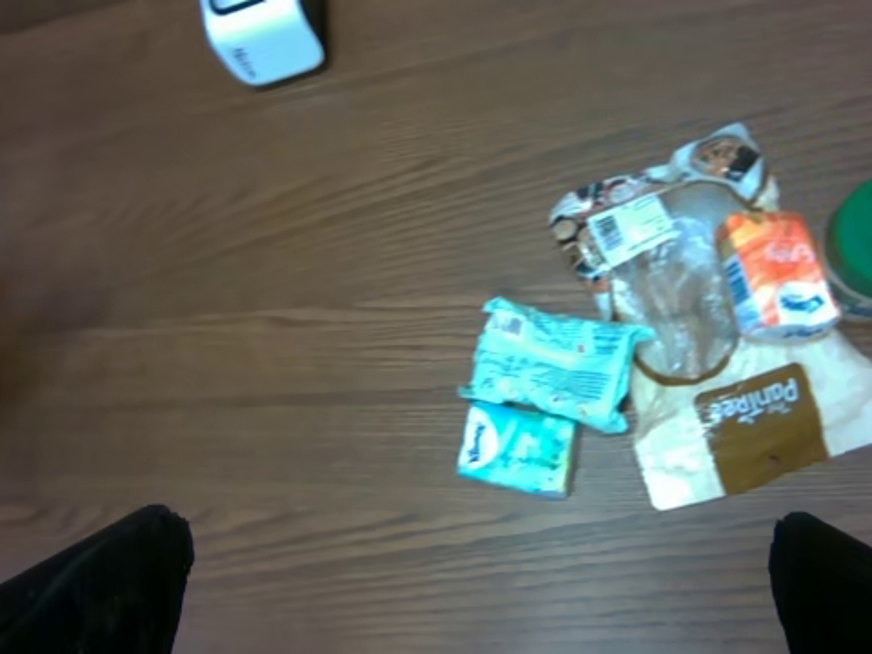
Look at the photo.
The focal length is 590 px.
If a robot that mixes up left and right were told to grab the one on the right in this view, which of the smaller teal packet seen at <520, 447> or the orange pouch seen at <778, 275> would it grab?
A: the smaller teal packet
B: the orange pouch
-> A
In the camera image, which one lacks the other on its right side: the smaller teal packet seen at <520, 447> or the brown-and-cream paper pouch seen at <763, 422>?
A: the brown-and-cream paper pouch
B: the smaller teal packet
-> A
If the robot was trying to centre the brown-and-cream paper pouch seen at <763, 422>, did its aim overshoot to the left?
A: yes
B: no
-> A
Would cropping away the left half of the photo leave the orange pouch seen at <778, 275> in it?
A: no
B: yes
-> B
